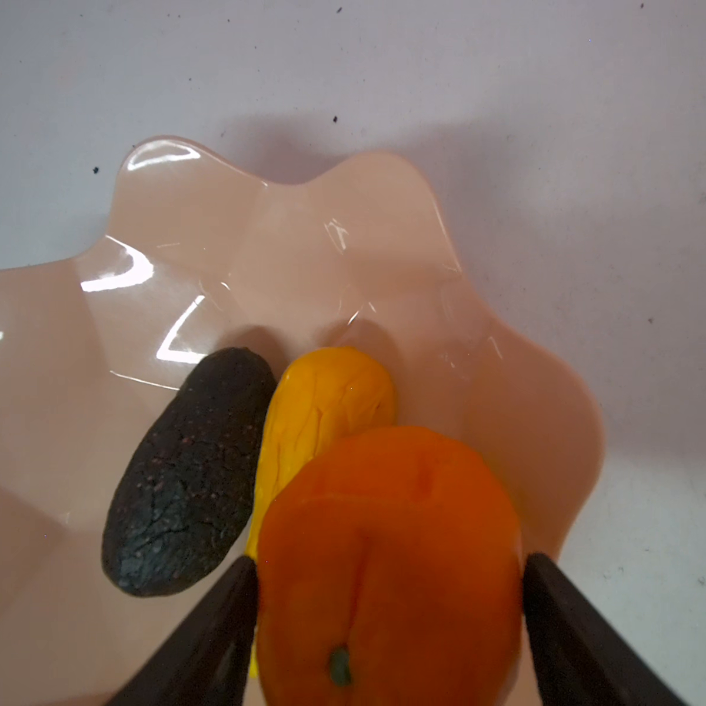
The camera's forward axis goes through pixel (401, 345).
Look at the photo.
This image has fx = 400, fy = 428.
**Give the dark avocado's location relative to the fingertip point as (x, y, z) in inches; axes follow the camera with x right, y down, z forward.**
-2.8, 0.1, 1.9

